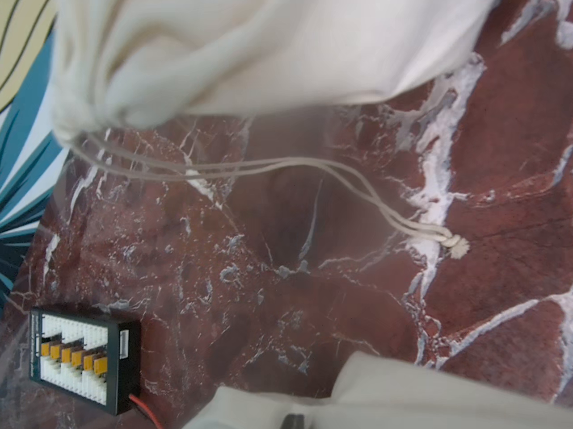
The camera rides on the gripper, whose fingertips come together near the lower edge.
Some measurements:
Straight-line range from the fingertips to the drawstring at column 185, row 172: 198 millimetres.
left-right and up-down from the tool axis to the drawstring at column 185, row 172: Left by 100 millimetres, up by 38 millimetres.
